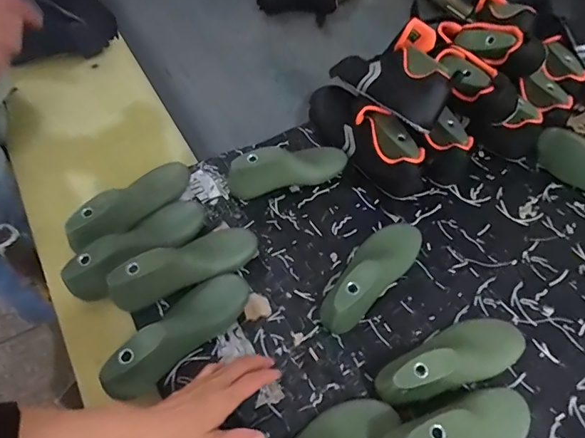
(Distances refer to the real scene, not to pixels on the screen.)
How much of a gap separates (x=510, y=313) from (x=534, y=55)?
1.427ft

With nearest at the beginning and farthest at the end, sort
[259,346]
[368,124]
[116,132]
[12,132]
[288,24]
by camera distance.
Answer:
[259,346]
[368,124]
[116,132]
[12,132]
[288,24]

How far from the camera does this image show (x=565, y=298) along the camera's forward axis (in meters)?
0.585

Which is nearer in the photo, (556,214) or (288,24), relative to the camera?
(556,214)

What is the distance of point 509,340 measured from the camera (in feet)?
1.658

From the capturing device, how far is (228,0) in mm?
1174

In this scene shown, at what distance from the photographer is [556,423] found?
49.4 centimetres

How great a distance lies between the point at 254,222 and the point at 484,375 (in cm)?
36.8

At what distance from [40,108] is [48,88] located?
0.075m

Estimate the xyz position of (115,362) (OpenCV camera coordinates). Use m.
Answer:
(-0.187, 0.152, 0.458)

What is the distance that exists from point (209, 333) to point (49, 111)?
72.1cm

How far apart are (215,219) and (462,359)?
38.9 centimetres

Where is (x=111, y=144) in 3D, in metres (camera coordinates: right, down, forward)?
(-0.355, -0.146, 0.844)

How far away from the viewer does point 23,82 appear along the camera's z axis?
0.816m

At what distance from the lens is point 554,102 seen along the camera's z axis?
2.328ft

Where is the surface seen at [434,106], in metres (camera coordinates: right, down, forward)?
(0.198, -0.157, 0.586)

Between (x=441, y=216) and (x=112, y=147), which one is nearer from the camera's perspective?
(x=441, y=216)

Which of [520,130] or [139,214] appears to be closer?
[139,214]

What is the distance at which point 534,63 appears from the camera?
0.707 metres

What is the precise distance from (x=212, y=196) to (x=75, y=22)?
1.313 ft

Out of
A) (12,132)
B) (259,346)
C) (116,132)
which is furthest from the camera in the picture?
(12,132)

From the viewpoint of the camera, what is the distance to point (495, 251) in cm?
62.9

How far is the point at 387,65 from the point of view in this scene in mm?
645
